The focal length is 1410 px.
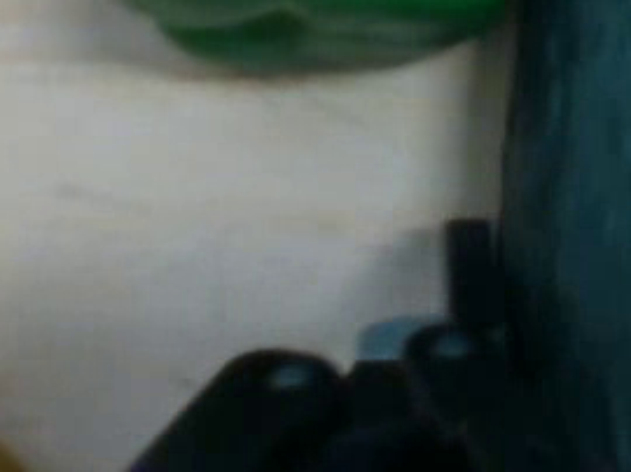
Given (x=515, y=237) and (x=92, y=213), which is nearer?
(x=515, y=237)

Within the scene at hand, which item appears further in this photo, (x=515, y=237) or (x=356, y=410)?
(x=515, y=237)

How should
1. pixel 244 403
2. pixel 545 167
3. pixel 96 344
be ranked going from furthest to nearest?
pixel 96 344 → pixel 545 167 → pixel 244 403

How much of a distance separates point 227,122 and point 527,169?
2.27 inches

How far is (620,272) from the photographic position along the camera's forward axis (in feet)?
0.54

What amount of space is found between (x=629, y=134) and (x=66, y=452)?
0.313 ft

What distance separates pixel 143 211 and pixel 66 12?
0.03 m

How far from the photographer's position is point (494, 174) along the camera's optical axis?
0.21 metres

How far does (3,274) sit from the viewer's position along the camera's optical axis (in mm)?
216

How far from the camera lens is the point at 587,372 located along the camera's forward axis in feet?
0.54

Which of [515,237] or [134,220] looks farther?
[134,220]

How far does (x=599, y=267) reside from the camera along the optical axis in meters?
0.17

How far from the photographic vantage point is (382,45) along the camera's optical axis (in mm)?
197

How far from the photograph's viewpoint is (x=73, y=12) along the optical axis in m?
0.22

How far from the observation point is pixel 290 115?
21.4 centimetres

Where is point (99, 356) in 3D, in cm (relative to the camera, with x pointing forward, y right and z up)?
(21.2, -3.2, -1.8)

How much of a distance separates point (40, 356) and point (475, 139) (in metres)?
0.07

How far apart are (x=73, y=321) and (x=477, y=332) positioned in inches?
3.17

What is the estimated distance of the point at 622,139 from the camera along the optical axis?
168 mm

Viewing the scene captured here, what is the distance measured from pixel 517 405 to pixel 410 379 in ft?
0.07

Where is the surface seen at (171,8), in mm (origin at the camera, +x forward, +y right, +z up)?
(183, -19, 30)

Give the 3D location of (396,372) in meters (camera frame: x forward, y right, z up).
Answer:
(0.152, 0.009, -0.015)

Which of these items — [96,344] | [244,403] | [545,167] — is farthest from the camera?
[96,344]
